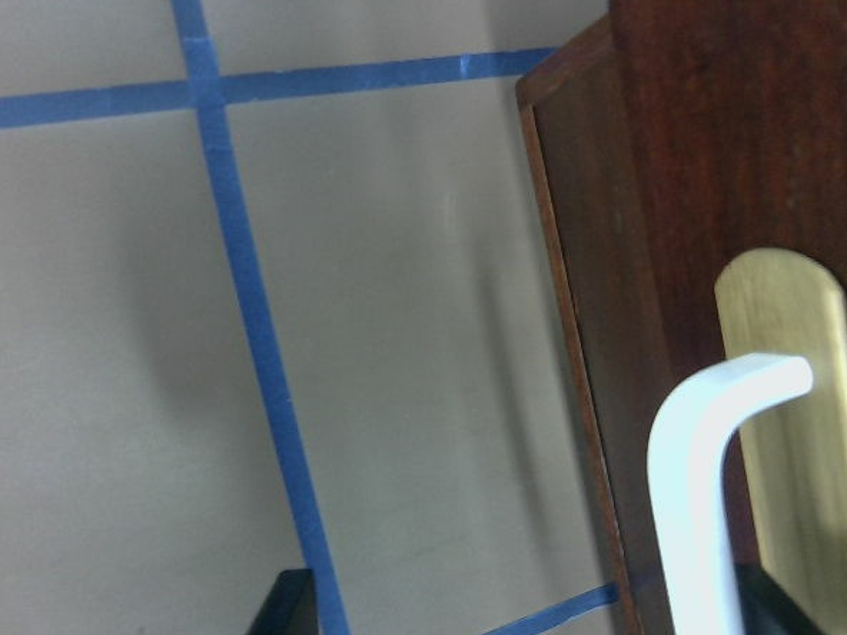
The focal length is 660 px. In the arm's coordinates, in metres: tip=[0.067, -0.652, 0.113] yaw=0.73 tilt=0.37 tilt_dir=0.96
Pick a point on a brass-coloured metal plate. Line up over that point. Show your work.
Brass-coloured metal plate: pixel (780, 301)
Spot straight below the gripper: (394, 479)
Error right in the picture ≈ 0.051 m
Error up in the picture ≈ 0.066 m
Picture right, in the arm's axes = (cos(yaw), sin(yaw)) = (cos(0.73), sin(0.73)) = (0.745, 0.667)
Picture up, in the arm's axes = (-sin(yaw), cos(yaw)) = (-0.667, 0.745)
Move = error right × picture right + error up × picture up = 0.051 × (0.745, 0.667) + 0.066 × (-0.667, 0.745) = (-0.006, 0.083) m
New position = tip + move = (0.067, -0.652) + (-0.006, 0.083) = (0.061, -0.569) m
Length of the move = √((-0.006)² + 0.083²) = 0.083 m
Lined up to begin with (within 0.02 m)? 0.083 ≥ 0.02, so no
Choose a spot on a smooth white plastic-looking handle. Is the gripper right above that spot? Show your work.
Smooth white plastic-looking handle: pixel (701, 415)
Spot straight below the gripper: (394, 479)
Error right in the picture ≈ 0.025 m
Error up in the picture ≈ 0.043 m
Picture right, in the arm's axes = (cos(yaw), sin(yaw)) = (cos(0.73), sin(0.73)) = (0.745, 0.667)
Picture up, in the arm's axes = (-sin(yaw), cos(yaw)) = (-0.667, 0.745)
Move = error right × picture right + error up × picture up = 0.025 × (0.745, 0.667) + 0.043 × (-0.667, 0.745) = (-0.010, 0.049) m
New position = tip + move = (0.067, -0.652) + (-0.010, 0.049) = (0.057, -0.603) m
Length of the move = √((-0.010)² + 0.049²) = 0.050 m
Lined up (within 0.02 m)? 0.050 ≥ 0.02, so no
